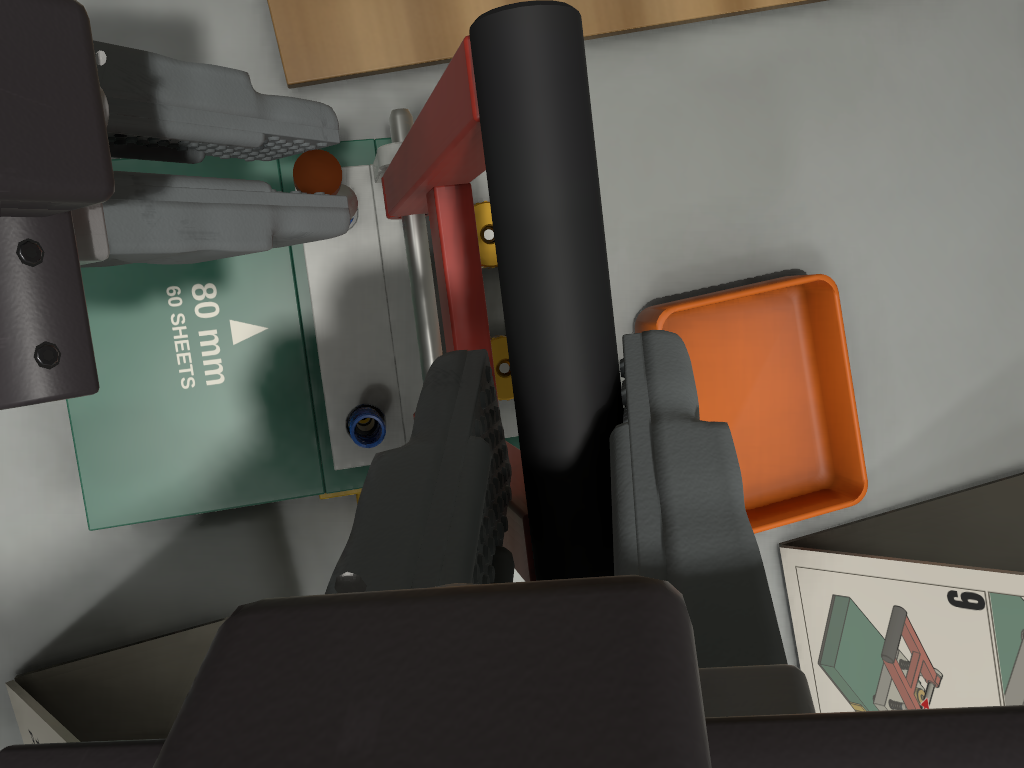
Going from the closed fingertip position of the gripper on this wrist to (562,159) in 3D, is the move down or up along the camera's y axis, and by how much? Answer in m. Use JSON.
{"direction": "up", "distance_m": 0.038}

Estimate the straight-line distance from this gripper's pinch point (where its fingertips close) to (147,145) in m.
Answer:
0.123

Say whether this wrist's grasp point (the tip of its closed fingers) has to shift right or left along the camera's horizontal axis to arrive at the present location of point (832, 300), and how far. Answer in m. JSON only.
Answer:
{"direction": "right", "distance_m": 0.137}

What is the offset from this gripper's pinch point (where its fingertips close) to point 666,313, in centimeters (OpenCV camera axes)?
(5.8, -3.5, 21.9)

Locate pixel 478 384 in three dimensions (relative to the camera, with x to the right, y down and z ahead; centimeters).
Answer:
(-0.5, 0.0, 14.2)

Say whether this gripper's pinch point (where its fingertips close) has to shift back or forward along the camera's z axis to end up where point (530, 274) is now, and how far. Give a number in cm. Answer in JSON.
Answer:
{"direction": "back", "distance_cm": 2.3}

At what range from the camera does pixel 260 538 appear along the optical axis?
38.0cm

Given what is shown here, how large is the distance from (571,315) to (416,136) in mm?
90

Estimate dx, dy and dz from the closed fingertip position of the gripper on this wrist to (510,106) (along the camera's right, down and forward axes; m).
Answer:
(-0.010, -0.046, -0.026)

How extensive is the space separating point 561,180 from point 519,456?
0.279 ft

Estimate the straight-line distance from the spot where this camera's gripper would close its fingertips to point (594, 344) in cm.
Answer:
2.4

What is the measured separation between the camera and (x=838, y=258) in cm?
42.8

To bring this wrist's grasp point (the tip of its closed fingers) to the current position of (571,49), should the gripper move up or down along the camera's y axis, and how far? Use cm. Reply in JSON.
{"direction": "up", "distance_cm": 5.5}

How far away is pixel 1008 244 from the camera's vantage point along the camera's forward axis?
448 millimetres

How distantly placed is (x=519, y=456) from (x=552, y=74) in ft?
0.315

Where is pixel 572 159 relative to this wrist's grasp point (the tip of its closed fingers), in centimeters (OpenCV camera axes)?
(0.0, -3.8, -2.5)

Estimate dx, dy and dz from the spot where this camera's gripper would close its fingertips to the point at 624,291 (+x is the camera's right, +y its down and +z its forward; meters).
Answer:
(0.043, -0.047, 0.248)

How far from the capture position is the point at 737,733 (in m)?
0.069

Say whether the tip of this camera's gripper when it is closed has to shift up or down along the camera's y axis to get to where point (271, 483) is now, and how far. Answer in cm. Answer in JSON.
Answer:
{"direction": "down", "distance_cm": 3.6}

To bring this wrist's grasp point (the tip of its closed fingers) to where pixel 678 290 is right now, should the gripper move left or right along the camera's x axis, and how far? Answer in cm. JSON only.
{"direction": "right", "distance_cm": 7.0}
